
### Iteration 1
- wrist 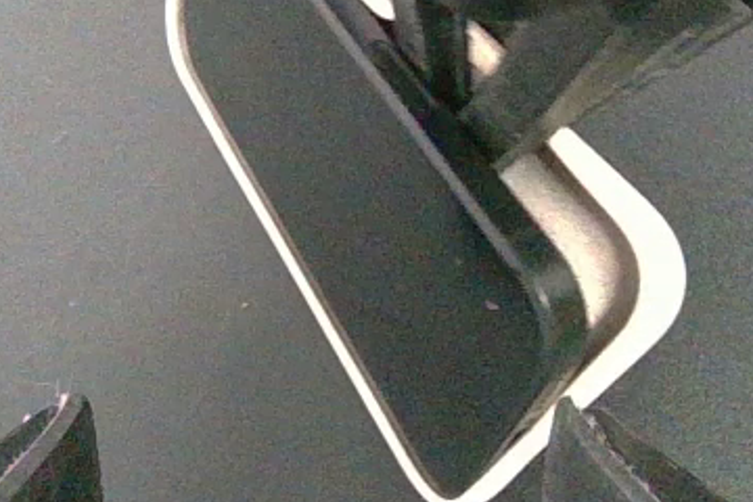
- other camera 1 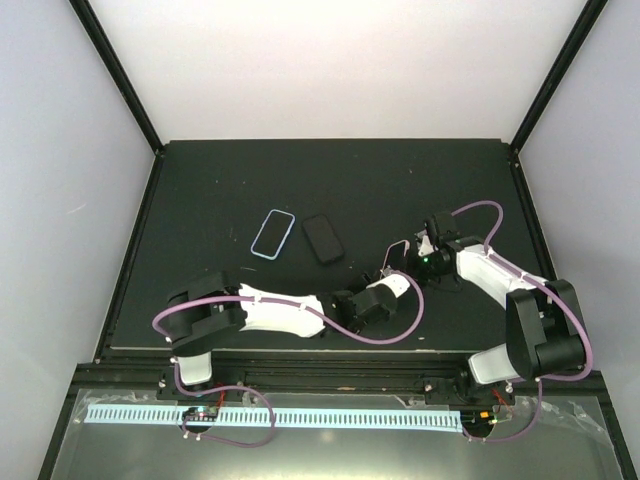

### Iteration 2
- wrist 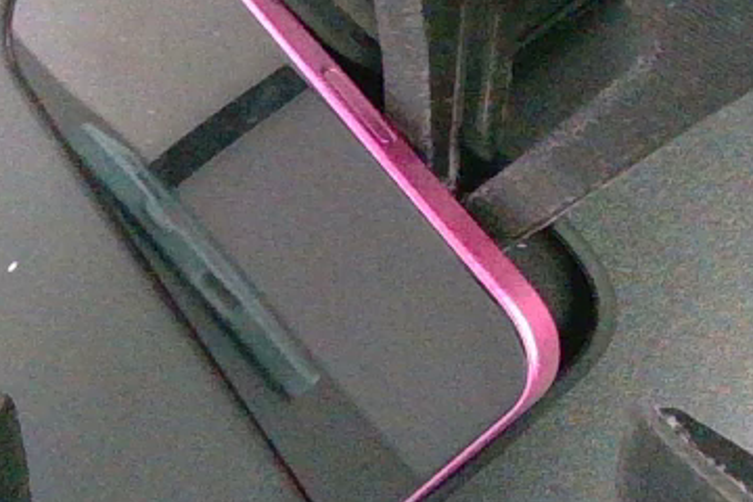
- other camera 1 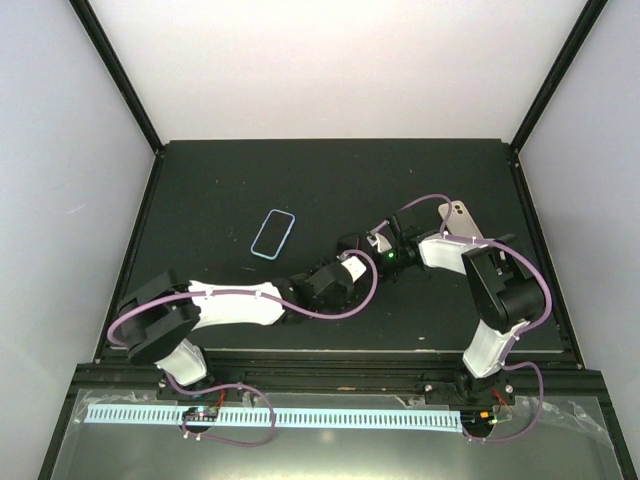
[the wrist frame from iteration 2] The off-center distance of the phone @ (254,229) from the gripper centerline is 13mm to the left.
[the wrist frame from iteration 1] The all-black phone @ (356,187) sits 157mm from the camera.
